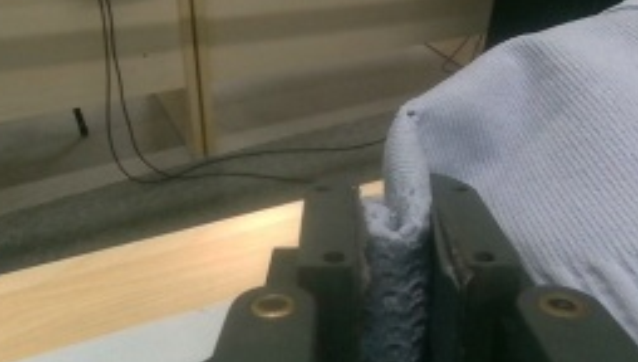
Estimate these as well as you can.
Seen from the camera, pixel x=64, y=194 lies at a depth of 1.446 metres.
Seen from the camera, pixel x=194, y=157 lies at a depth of 1.618 metres.
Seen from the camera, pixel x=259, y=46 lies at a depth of 1.503 metres.
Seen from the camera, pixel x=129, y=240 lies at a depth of 1.336 metres.
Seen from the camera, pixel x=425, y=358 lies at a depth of 0.093 metres.
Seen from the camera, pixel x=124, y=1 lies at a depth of 1.245 metres.
